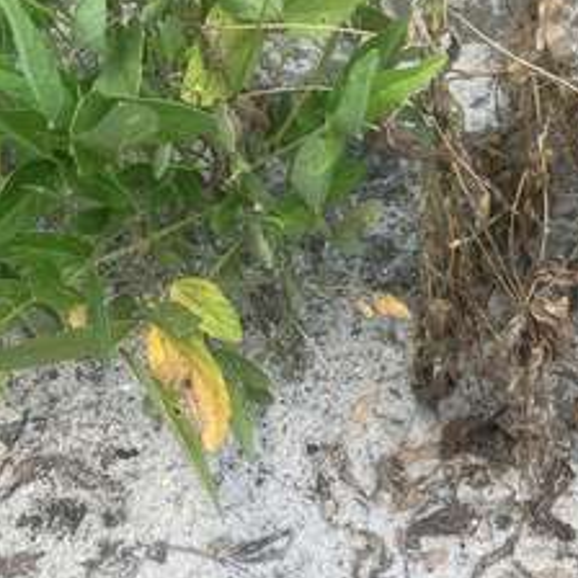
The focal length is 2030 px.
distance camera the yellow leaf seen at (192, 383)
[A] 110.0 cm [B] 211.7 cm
[A] 110.0 cm

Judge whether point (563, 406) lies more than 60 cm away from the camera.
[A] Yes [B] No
[A] Yes

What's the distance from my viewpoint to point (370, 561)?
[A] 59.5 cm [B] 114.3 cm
[B] 114.3 cm

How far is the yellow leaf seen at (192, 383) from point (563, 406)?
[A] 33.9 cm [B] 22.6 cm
[B] 22.6 cm

